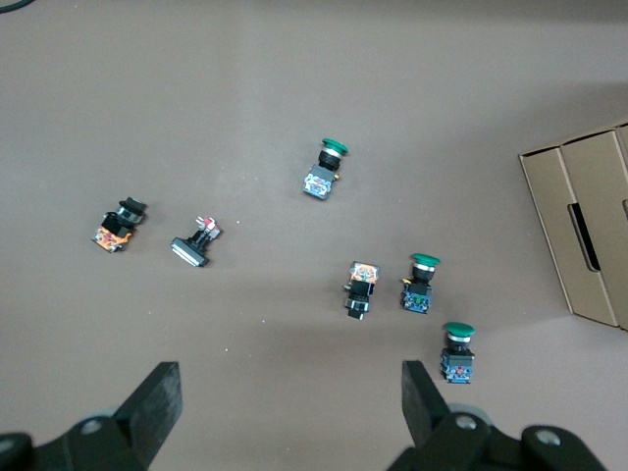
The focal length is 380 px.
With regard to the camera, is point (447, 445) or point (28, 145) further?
point (28, 145)

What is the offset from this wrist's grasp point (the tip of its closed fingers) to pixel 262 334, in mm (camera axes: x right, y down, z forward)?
(-66, 78, 375)

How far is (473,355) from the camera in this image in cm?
51.5

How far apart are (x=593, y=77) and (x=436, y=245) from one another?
1.060 ft

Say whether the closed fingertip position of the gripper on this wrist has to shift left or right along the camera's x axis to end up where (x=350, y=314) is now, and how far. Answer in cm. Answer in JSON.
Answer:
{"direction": "right", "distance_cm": 5.8}

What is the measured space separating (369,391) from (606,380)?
1.133 feet

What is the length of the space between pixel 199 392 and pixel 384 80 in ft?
1.680

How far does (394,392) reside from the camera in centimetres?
54.4

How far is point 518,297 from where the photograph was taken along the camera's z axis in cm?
54.0

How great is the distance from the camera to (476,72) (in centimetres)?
52.7

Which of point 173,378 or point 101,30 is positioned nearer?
point 173,378

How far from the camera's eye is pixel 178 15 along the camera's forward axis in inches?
20.54

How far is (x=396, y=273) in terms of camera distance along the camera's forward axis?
53.7 centimetres

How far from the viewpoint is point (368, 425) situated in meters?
0.546

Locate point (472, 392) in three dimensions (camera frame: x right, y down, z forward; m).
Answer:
(0.225, 0.224, 0.545)

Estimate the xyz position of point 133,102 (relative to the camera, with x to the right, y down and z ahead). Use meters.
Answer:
(-0.254, -0.188, 0.525)

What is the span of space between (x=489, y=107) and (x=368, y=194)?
0.686ft

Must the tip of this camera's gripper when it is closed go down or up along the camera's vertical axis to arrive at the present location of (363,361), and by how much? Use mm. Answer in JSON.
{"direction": "down", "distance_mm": 118}

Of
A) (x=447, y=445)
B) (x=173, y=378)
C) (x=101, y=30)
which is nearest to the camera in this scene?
(x=447, y=445)

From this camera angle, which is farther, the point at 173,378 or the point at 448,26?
the point at 448,26

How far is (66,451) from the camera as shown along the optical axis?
0.317 ft

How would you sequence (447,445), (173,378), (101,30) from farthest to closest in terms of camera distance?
(101,30), (173,378), (447,445)

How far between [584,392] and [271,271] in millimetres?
486

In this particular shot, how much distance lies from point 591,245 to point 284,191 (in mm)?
392

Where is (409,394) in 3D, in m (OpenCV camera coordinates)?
(0.034, 0.057, 0.137)

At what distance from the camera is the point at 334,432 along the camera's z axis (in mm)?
546

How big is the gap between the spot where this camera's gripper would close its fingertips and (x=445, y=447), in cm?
8.2
